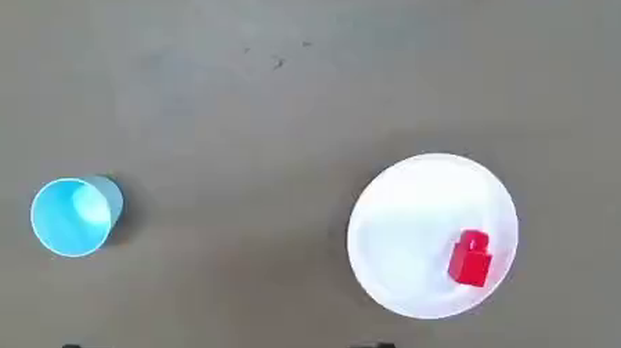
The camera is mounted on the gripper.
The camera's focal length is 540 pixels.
Operator: Quick check: the pale pink plate @ (400, 238) wider than 10 cm?
Robot: Yes
Operator: Camera-to-pale pink plate @ (400, 238) range? No need to be exact.
Robot: About 58 cm
Operator: What distance is the table @ (235, 100) from the camera at? No need to be exact.
Robot: About 56 cm
